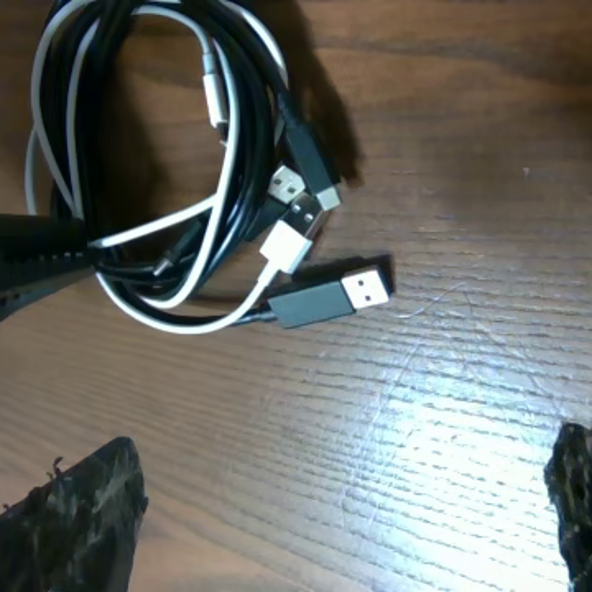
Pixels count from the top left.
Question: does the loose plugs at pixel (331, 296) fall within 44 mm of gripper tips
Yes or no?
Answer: No

